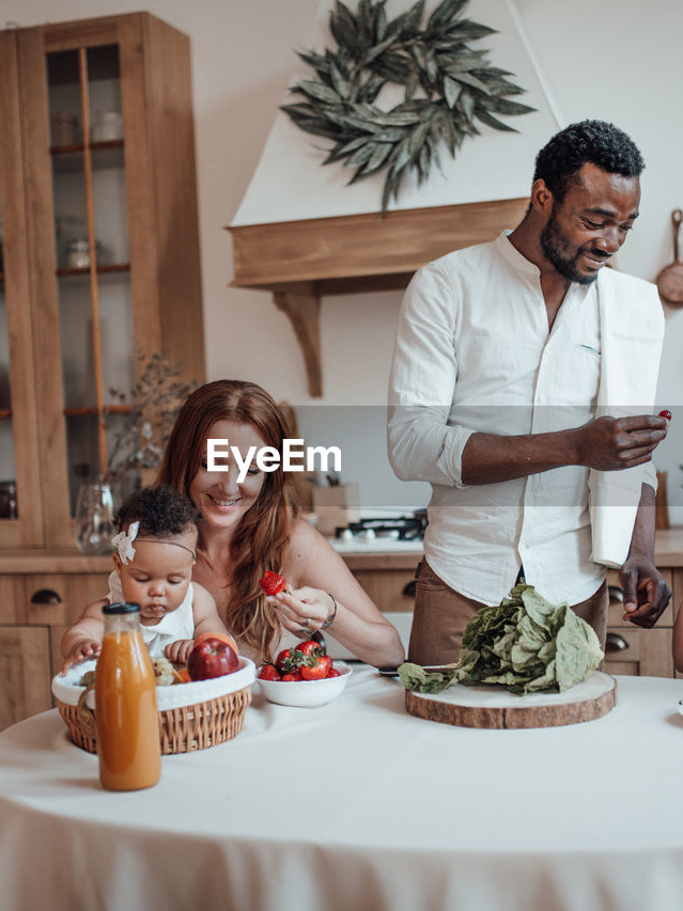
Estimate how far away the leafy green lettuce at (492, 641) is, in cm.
139.6
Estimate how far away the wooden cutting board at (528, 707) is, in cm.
133.1
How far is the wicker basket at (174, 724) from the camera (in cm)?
124.6
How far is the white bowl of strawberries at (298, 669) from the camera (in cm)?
145.0
